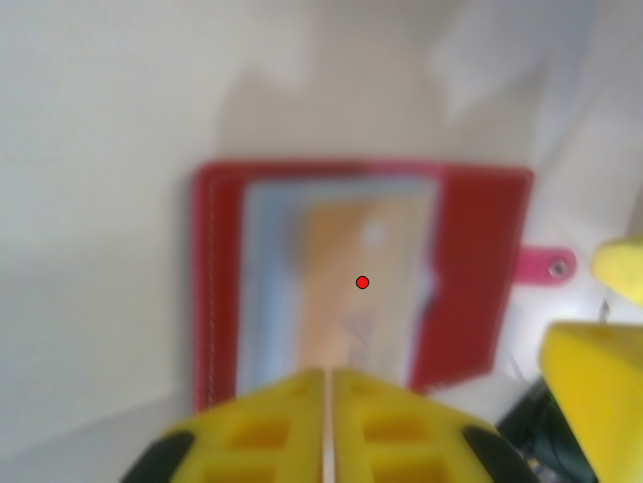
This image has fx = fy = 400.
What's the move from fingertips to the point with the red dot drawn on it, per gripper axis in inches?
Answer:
right 0.4 in; up 0.4 in; forward 1.3 in
